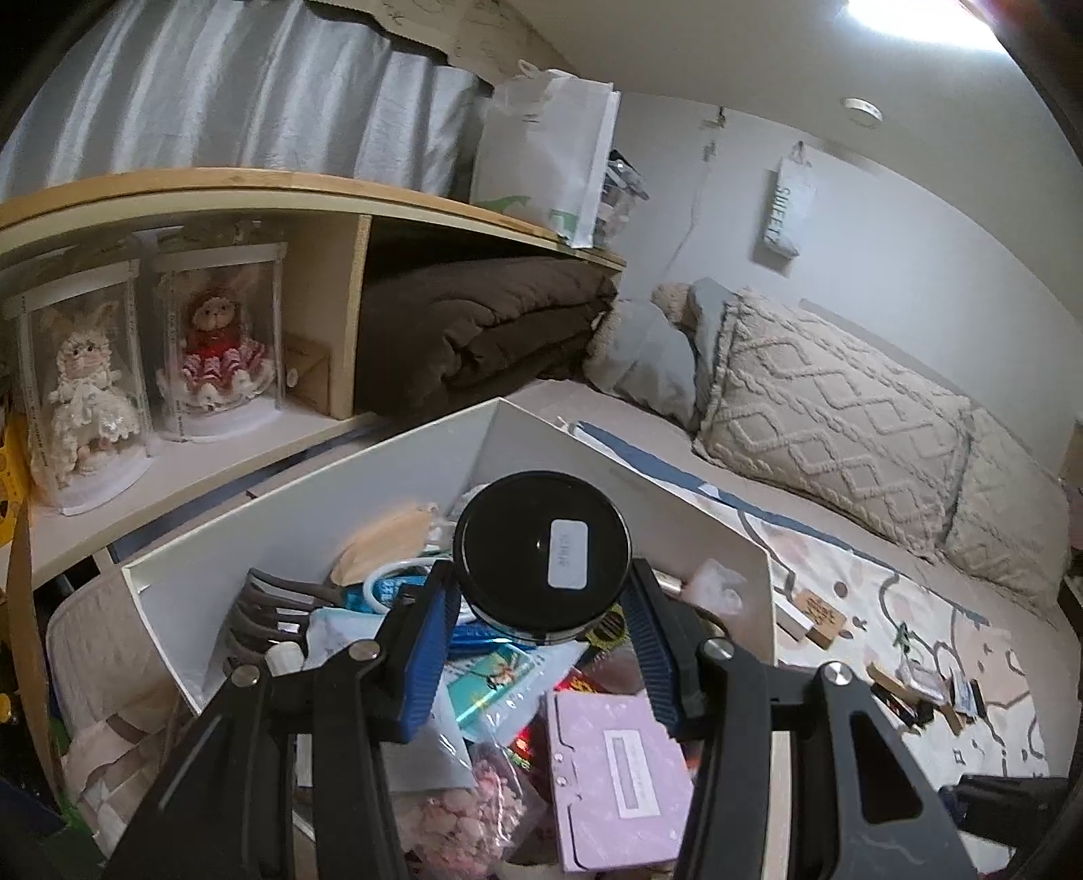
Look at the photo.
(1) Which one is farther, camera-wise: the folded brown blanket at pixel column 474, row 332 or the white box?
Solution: folded brown blanket
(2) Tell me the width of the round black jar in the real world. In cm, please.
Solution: 4.7
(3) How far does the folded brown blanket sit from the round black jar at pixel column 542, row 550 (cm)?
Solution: 44.6
